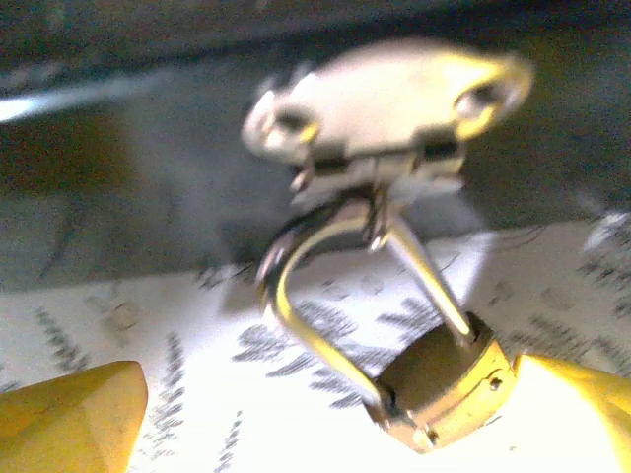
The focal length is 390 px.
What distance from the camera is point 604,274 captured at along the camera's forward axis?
0.10 m

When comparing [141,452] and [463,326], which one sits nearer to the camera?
[463,326]

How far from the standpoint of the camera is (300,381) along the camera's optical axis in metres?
0.10

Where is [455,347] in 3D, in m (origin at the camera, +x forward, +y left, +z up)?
(0.083, -0.030, -0.024)

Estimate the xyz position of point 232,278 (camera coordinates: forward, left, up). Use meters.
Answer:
(0.110, 0.025, -0.012)

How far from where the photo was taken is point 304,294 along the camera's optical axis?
10.7 cm

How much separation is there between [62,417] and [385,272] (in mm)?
77

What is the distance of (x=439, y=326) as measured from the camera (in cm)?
8.8

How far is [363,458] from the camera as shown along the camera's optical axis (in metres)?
0.10

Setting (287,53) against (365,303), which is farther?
(365,303)

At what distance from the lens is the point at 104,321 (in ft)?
0.37

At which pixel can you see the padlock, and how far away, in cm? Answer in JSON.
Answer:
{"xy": [443, 384], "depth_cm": 7.9}

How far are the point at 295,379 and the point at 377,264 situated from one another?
0.125 feet

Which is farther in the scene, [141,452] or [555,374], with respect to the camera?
[141,452]

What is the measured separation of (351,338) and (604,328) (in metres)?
0.06

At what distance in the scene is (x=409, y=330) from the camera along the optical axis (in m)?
0.10

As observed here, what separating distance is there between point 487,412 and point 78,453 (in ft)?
0.27

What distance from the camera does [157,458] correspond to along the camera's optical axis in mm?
102
